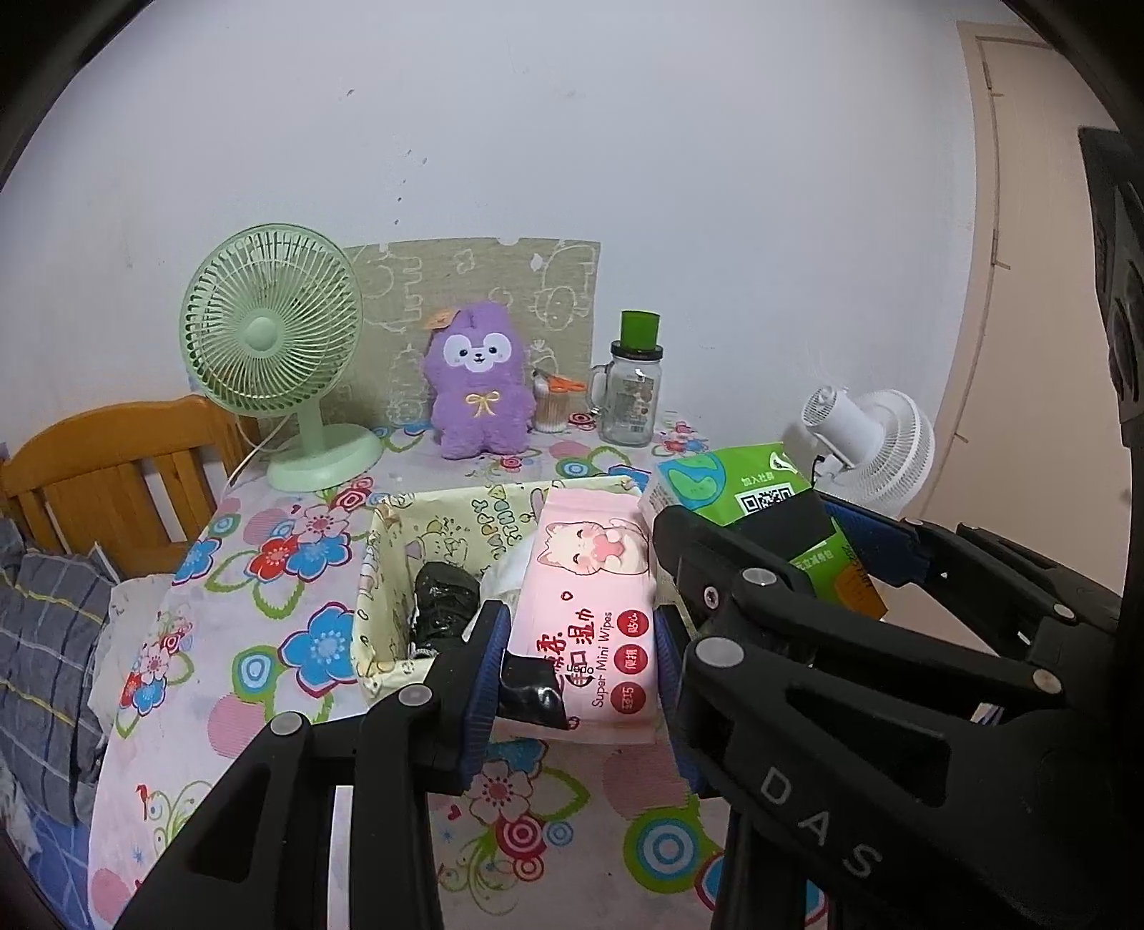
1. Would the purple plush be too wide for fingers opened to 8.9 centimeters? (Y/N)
Y
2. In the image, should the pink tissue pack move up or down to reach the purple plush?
up
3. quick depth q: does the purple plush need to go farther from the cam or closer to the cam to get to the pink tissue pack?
closer
